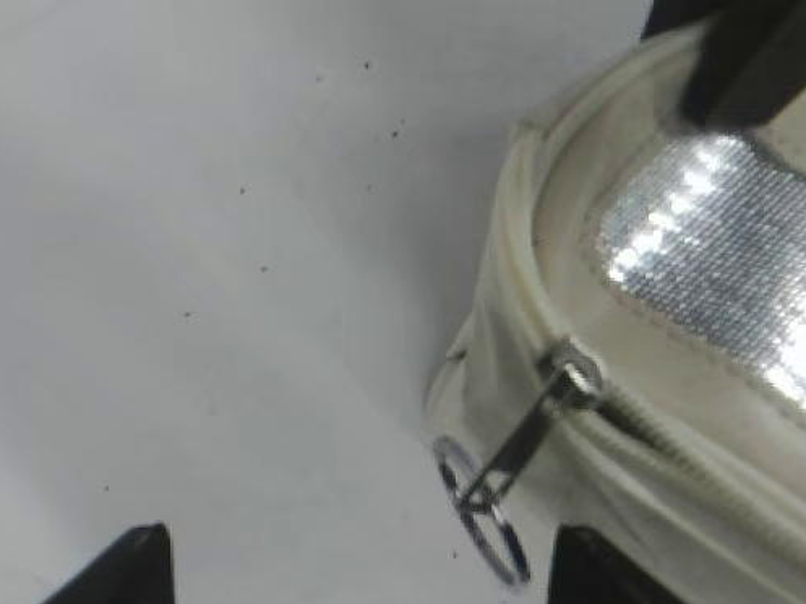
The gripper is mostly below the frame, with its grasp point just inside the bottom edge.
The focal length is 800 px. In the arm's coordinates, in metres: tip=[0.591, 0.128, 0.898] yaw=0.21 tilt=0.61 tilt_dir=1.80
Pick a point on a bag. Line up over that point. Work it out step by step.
Bag: pixel (664, 323)
Spot straight below the gripper: (356, 575)
Offset right in the picture: about 0.053 m
Offset up in the picture: about 0.046 m
Picture right, in the arm's axes = (cos(yaw), sin(yaw)) = (cos(0.21), sin(0.21)) = (0.978, 0.208)
Picture up, in the arm's axes = (-sin(yaw), cos(yaw)) = (-0.208, 0.978)
Move = offset right * picture right + offset up * picture up = 0.053 * (0.978, 0.208) + 0.046 * (-0.208, 0.978) = (0.042, 0.056) m
New position = tip + move = (0.591, 0.128) + (0.042, 0.056) = (0.633, 0.184) m
Distance to move = sqrt(0.042^2 + 0.056^2) = 0.070 m
Lined up to begin with (within 0.02 m)? 0.070 >= 0.02, so no
